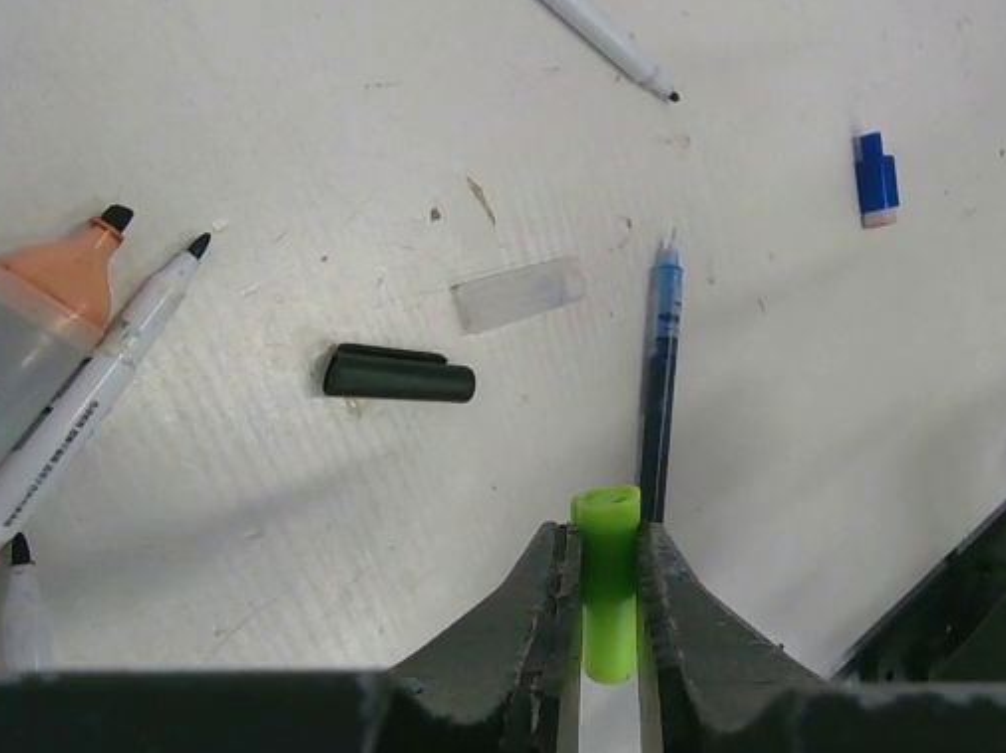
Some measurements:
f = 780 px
Taking depth into account, the blue pen at column 661, row 368 and the light green pen cap at column 603, row 513 are 5.6 inches apart.
For the black cap at column 360, row 370, the width is 0.5 inches.
Of the two, the blue pen and the orange marker, the one nearest the camera is the orange marker.
Between the light green pen cap at column 603, row 513 and the black cap at column 360, row 370, the nearer to the camera turns out to be the light green pen cap.
